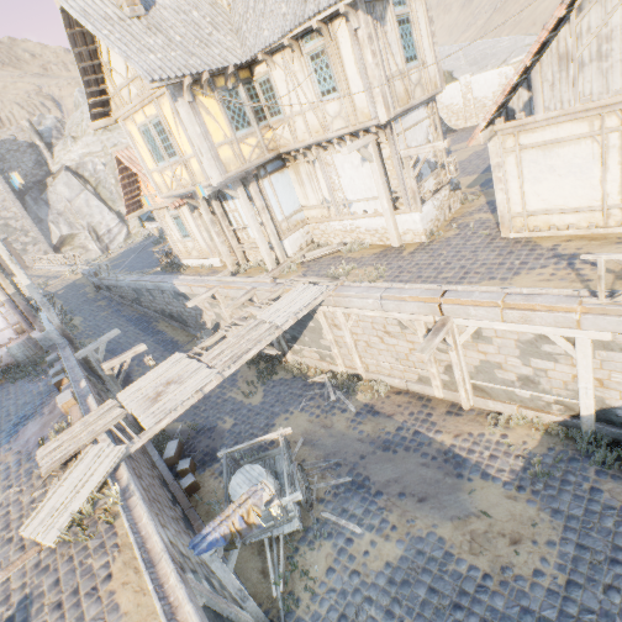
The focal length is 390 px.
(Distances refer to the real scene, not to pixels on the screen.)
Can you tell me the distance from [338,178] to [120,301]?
61.0 feet

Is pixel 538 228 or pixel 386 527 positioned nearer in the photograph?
pixel 386 527

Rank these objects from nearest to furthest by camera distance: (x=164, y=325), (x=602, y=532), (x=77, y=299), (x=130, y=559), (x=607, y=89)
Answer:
(x=130, y=559) → (x=602, y=532) → (x=607, y=89) → (x=164, y=325) → (x=77, y=299)

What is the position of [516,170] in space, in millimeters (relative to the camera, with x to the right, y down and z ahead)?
(5379, -3661, 10192)

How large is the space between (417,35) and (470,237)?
6462mm

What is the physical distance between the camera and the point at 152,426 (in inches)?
361

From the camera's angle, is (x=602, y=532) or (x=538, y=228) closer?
(x=602, y=532)

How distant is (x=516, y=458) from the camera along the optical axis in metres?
9.09

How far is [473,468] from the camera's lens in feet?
30.4

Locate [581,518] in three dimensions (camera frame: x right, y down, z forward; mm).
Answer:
(5216, 3998, 7588)

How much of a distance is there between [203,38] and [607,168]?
12.0 metres

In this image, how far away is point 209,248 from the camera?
19117mm

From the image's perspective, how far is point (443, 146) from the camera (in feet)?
36.4

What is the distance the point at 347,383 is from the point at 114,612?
8.74 m

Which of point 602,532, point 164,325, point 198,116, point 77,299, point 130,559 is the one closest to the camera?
point 130,559

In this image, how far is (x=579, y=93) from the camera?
27.7 ft

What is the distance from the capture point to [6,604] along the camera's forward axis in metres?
6.55

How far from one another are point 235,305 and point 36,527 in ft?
26.6

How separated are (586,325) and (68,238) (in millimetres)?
53297

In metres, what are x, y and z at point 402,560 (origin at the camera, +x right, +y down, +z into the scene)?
(1.88, 5.09, 8.10)

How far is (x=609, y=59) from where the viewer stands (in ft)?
25.8

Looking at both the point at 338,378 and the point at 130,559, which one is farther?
the point at 338,378

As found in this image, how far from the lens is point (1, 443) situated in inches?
448
